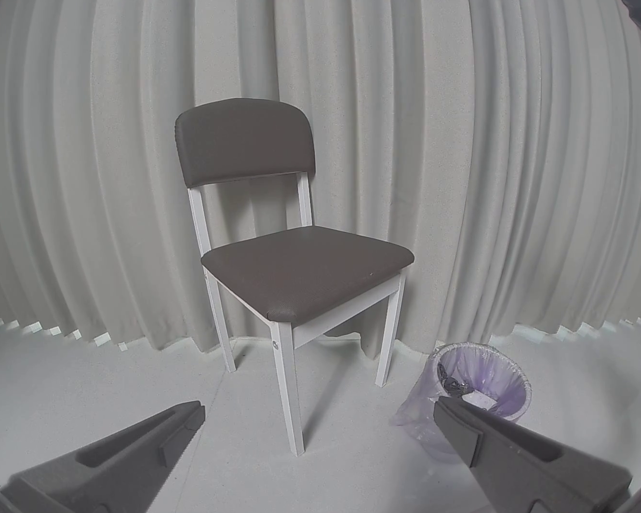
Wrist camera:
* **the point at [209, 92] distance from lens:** 601 mm
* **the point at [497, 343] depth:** 859 mm
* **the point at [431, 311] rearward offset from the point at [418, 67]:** 204 mm
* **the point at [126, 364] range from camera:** 738 mm
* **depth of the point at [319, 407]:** 634 mm
